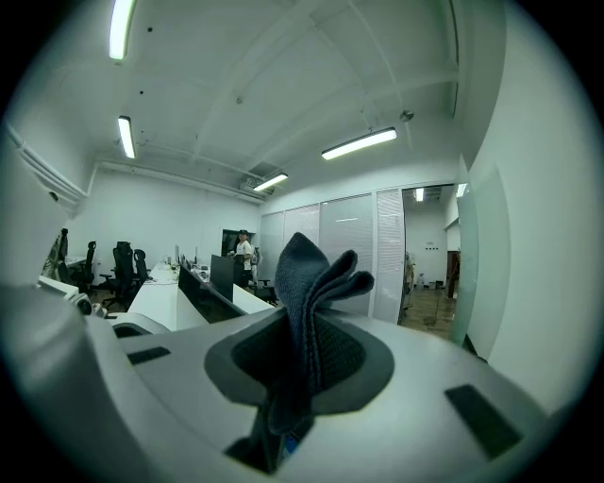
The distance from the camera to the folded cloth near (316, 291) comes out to 0.10 m.
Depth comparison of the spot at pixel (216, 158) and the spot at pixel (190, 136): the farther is the spot at pixel (216, 158).
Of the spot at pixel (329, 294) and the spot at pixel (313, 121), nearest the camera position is the spot at pixel (329, 294).
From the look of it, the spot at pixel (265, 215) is 4.53 m from the camera.
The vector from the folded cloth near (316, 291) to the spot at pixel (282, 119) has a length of 3.06 m.
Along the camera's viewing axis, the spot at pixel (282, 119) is 2.15 m out.
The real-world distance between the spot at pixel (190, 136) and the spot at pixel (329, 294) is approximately 3.78 m.
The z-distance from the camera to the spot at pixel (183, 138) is 2.10 m.
